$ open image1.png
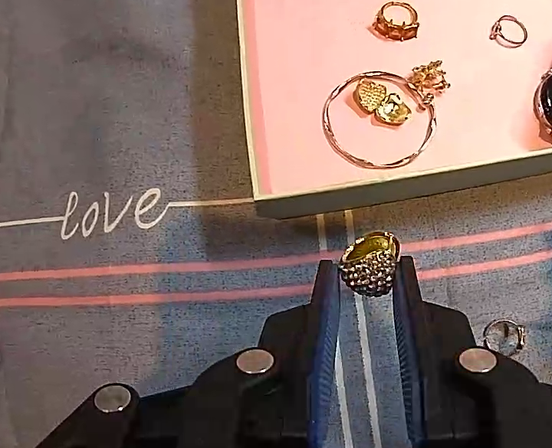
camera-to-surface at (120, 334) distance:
22.2 centimetres.
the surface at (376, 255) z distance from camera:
12.5 centimetres.
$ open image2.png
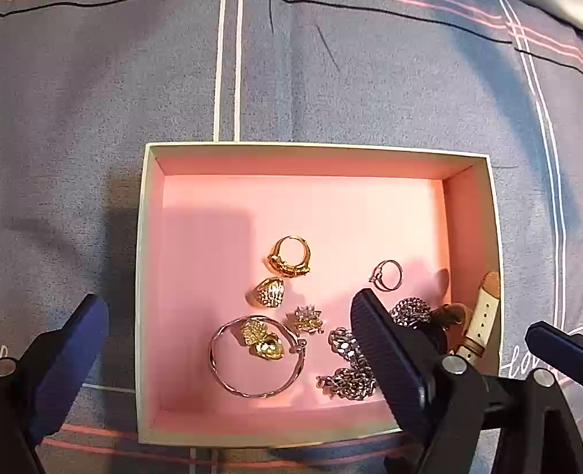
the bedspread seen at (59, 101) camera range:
18.9 centimetres.
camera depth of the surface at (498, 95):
25.4 centimetres.
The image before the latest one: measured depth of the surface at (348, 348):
21.1 centimetres.
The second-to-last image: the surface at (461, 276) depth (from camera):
20.9 centimetres.
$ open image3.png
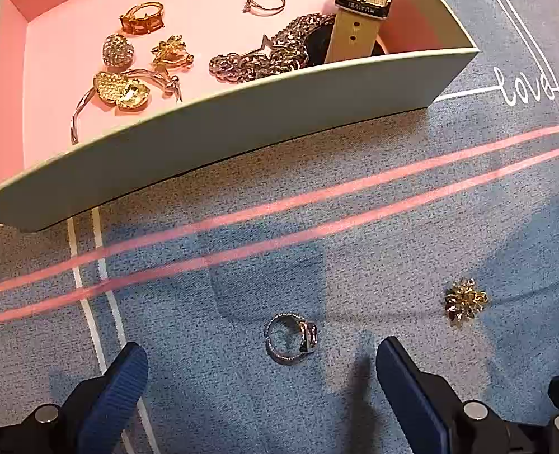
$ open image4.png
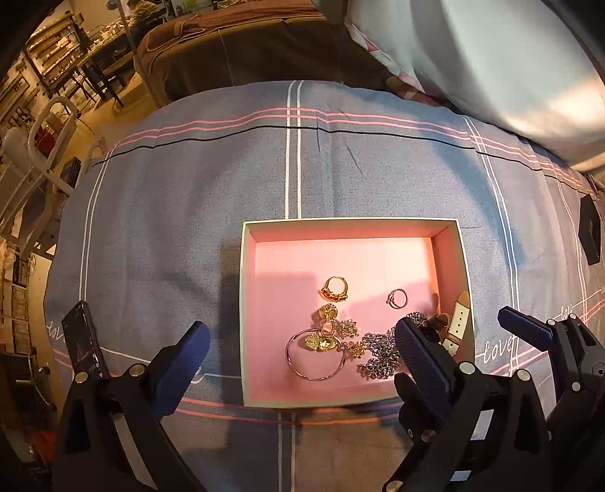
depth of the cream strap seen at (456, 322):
15.2 centimetres.
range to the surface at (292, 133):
26.1 centimetres.
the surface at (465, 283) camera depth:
17.2 centimetres.
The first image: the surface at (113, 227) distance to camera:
23.1 centimetres.
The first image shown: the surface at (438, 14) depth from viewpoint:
22.6 centimetres.
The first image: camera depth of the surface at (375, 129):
22.3 centimetres.
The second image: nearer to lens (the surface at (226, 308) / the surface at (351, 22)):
The surface at (226, 308).
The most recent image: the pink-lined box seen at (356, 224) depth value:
19.5 centimetres.
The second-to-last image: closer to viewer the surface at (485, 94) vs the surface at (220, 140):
The surface at (220, 140).
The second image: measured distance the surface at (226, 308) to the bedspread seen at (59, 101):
18.1 centimetres.
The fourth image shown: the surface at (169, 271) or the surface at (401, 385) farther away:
The surface at (169, 271).
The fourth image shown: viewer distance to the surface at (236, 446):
16.8 centimetres.
